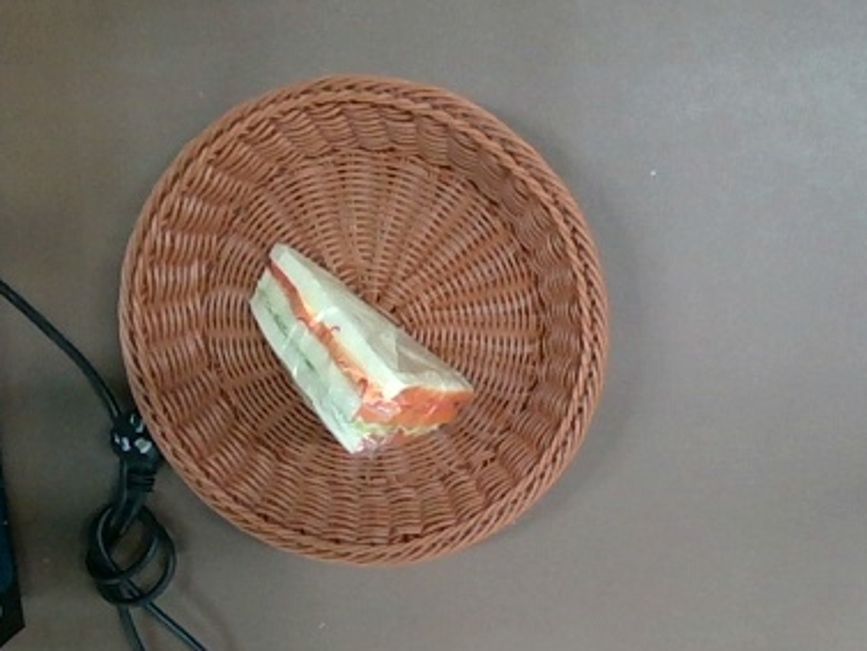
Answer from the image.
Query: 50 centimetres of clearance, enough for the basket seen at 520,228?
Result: Yep.
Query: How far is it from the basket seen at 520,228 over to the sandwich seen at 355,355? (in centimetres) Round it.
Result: The straight-line distance between the basket seen at 520,228 and the sandwich seen at 355,355 is 14 centimetres.
